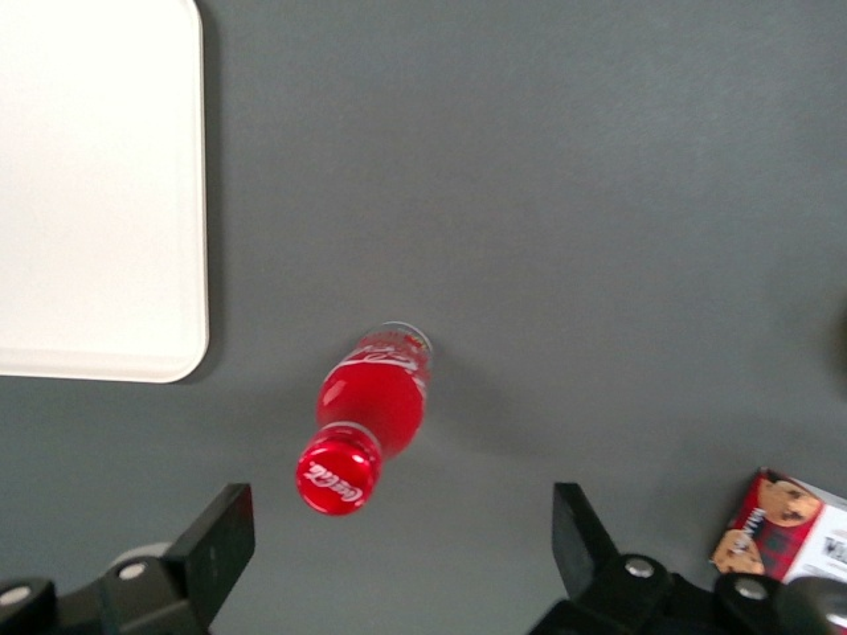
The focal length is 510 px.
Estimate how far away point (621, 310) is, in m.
0.352
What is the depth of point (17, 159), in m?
0.341
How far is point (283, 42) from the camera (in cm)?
33.0
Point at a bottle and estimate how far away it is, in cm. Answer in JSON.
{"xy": [372, 397], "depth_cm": 23.7}
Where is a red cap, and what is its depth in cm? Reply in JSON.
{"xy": [339, 463], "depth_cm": 18.9}
